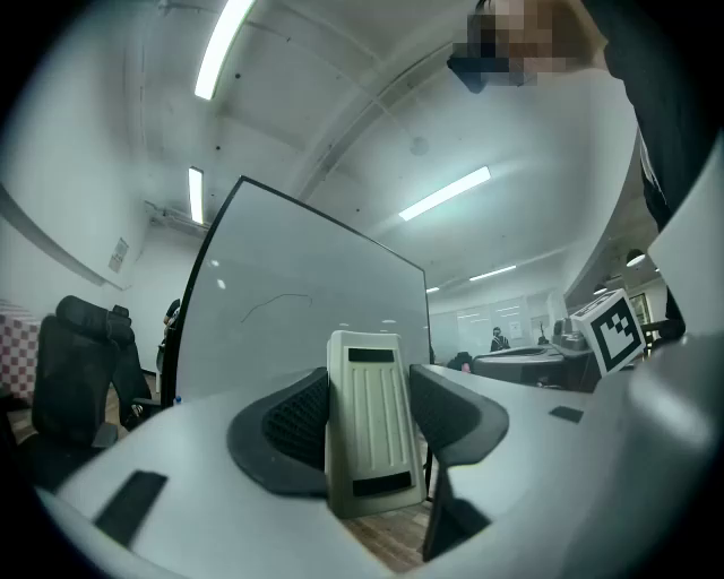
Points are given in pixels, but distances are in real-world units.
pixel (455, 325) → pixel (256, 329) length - 5551 millimetres
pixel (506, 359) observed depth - 130 millimetres
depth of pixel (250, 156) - 1992 millimetres
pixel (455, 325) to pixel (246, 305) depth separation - 4409 millimetres
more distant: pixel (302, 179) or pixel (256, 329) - Pixel (302, 179)
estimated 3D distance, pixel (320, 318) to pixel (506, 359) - 603 millimetres
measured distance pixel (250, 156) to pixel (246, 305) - 2937 millimetres
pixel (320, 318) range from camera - 646 millimetres
